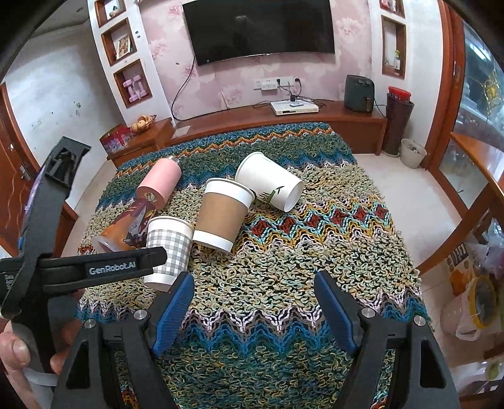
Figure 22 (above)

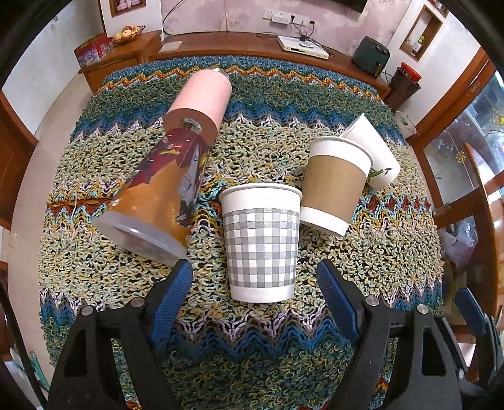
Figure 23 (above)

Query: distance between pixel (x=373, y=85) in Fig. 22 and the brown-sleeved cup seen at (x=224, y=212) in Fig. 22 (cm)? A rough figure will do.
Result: About 162 cm.
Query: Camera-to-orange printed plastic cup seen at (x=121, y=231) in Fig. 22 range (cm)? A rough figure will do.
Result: Around 23 cm.
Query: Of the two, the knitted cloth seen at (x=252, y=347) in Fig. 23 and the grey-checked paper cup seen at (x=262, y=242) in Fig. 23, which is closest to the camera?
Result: the grey-checked paper cup
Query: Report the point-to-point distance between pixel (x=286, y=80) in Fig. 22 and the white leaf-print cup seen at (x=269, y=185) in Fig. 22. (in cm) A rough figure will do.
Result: My estimate is 151 cm.
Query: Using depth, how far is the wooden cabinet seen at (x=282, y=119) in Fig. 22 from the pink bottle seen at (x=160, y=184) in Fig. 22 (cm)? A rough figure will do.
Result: It comes to 111 cm.
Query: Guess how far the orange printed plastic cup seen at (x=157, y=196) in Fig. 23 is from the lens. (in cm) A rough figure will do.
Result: 12 cm, roughly.
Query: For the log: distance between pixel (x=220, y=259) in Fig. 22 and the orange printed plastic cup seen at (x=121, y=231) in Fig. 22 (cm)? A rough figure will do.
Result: Close to 15 cm.
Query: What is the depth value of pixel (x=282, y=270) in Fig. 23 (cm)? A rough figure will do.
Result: 13 cm or so.
